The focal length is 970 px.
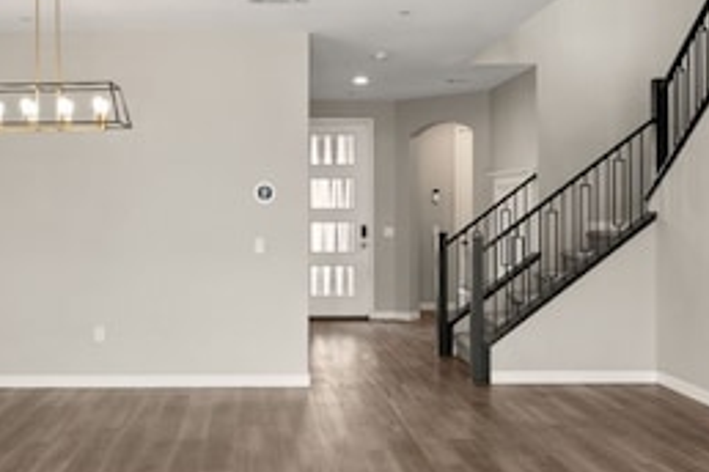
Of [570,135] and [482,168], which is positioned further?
[482,168]

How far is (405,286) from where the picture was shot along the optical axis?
13276 millimetres

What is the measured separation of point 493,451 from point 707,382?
2286 millimetres

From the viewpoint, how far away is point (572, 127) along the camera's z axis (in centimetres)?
995

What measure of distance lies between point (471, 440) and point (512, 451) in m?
0.33

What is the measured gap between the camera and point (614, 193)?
9200 millimetres

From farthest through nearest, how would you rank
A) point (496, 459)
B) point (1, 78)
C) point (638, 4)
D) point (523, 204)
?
point (523, 204) > point (638, 4) > point (1, 78) > point (496, 459)

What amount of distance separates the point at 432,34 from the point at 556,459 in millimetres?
3847

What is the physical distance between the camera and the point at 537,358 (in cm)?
815

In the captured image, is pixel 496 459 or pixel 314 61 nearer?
pixel 496 459

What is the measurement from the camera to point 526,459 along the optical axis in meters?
5.66

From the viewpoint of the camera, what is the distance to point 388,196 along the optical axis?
13175 millimetres

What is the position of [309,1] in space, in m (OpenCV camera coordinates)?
(-0.33, -1.64, 6.68)

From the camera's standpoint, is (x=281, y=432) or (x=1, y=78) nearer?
(x=281, y=432)

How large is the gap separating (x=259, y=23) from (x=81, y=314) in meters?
2.73

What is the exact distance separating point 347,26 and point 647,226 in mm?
2916

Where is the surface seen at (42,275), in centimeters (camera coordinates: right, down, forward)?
(-253, 32, 763)

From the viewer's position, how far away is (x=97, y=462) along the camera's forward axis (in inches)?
212

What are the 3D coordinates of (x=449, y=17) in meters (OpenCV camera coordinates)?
(0.71, -1.67, 7.42)

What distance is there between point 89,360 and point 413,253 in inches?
256

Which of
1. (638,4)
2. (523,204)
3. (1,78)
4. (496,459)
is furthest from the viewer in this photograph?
(523,204)

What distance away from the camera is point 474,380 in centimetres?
819

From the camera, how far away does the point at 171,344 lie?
7754 mm
